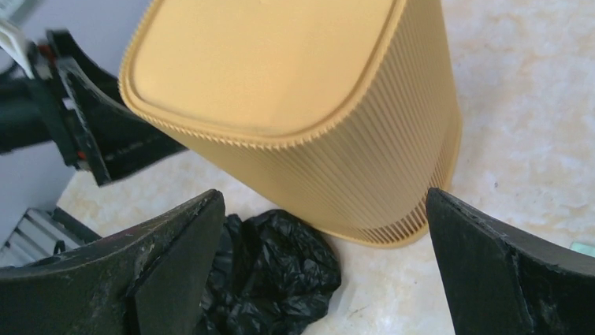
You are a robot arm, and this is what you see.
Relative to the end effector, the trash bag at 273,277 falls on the left.
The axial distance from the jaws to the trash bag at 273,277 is 7 cm.
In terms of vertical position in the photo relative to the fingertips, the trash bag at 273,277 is further down.
